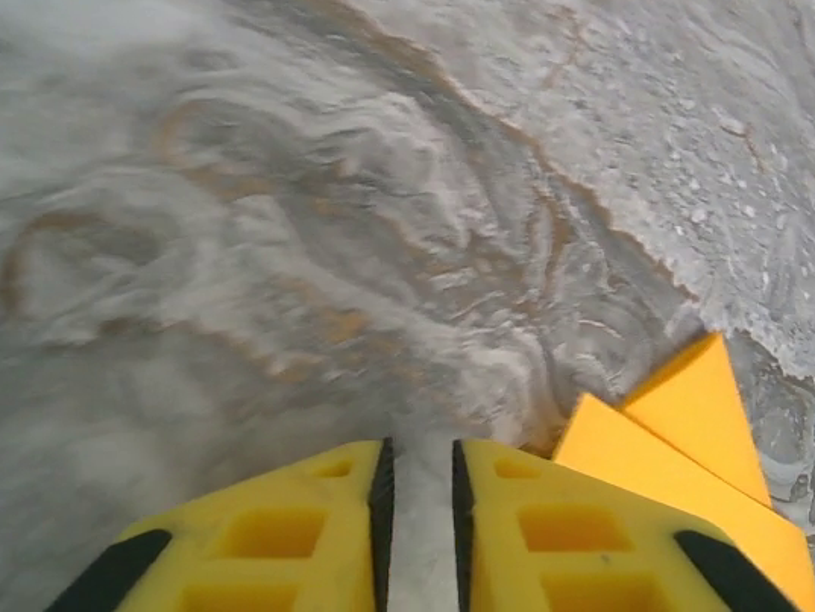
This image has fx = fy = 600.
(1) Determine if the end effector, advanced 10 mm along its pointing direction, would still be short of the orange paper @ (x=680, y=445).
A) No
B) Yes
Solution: B
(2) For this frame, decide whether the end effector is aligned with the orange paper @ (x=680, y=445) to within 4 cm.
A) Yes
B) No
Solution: B
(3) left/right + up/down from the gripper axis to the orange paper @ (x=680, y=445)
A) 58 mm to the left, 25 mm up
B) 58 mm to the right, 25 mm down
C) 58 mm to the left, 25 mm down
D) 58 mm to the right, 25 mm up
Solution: B
